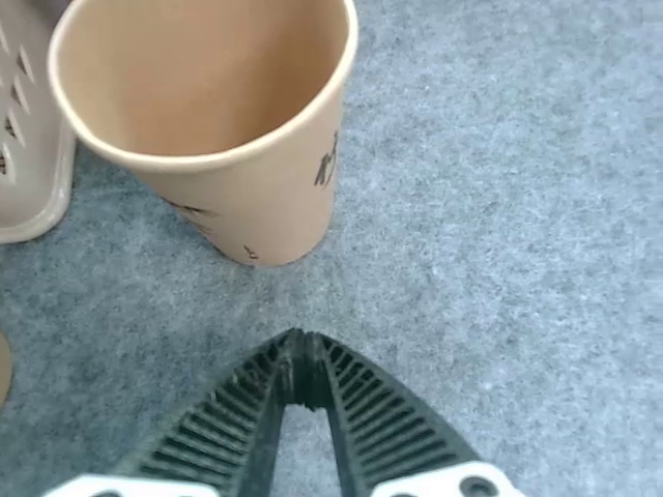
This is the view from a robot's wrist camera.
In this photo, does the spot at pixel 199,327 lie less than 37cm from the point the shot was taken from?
Yes.
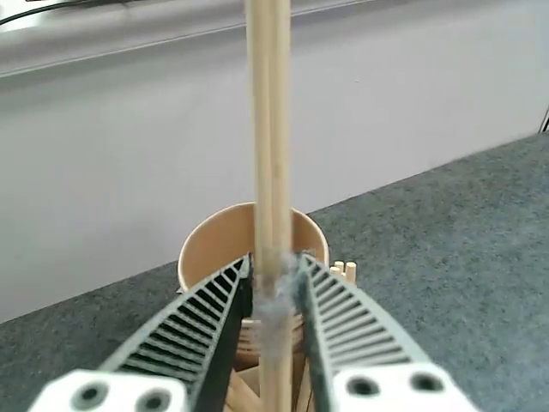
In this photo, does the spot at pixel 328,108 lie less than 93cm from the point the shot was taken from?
Yes.
